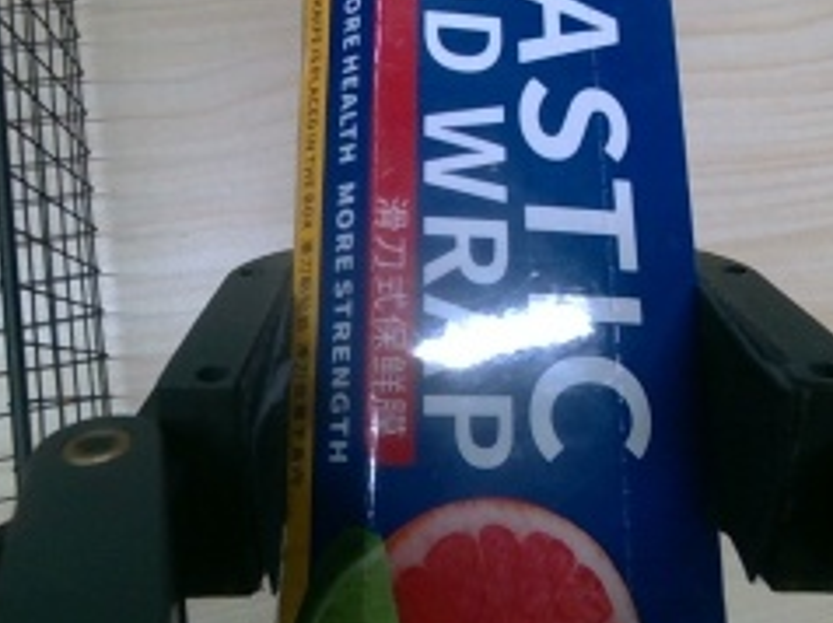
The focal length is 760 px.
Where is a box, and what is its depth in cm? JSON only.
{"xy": [502, 540], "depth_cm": 7.9}
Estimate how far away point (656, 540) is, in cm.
8.2
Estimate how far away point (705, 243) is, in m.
0.265
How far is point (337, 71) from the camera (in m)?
0.092
